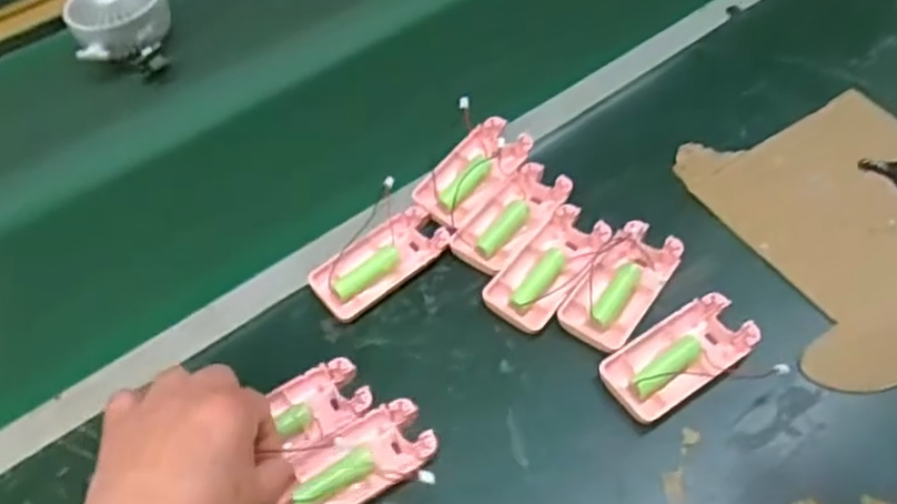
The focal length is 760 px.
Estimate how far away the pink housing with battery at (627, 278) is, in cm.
49.4
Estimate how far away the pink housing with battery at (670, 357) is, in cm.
46.0
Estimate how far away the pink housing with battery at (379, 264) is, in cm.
51.7
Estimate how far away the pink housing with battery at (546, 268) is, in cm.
50.3
